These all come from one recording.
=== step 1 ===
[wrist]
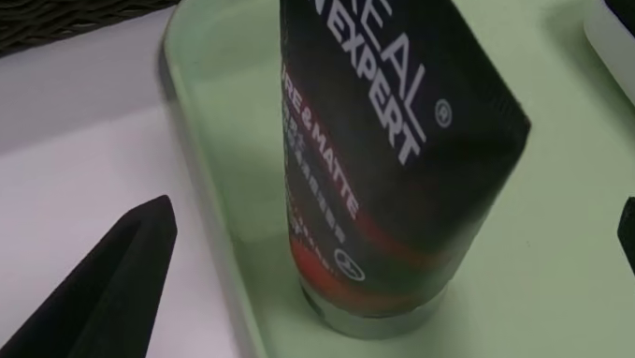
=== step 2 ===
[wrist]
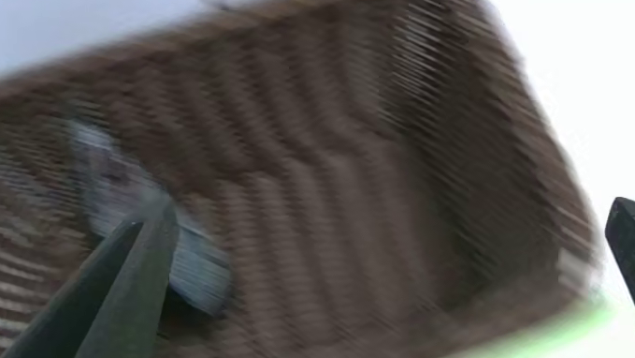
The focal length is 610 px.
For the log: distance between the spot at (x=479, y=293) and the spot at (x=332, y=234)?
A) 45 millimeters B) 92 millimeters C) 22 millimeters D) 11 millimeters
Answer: B
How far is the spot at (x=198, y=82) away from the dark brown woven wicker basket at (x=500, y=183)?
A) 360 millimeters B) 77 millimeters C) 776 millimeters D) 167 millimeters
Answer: D
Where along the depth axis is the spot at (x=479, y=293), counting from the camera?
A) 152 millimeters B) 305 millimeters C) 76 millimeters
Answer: B
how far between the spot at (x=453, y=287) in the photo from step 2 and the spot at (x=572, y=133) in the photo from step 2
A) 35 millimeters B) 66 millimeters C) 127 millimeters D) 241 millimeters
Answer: C
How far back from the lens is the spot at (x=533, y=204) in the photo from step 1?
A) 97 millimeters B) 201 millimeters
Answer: B
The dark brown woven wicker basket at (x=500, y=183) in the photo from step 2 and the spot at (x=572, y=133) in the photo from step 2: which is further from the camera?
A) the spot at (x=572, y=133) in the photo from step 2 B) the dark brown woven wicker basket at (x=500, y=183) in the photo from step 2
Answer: A
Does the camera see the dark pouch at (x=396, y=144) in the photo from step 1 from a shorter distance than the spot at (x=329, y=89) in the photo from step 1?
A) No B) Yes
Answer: B
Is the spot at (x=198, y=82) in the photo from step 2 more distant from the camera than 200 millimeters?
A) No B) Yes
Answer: B
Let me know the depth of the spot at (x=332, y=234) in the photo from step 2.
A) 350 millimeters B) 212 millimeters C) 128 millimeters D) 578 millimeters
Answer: A
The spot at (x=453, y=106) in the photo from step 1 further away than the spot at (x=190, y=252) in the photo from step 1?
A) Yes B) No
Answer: B
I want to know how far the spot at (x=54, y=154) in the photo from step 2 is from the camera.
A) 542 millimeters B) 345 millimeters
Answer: B
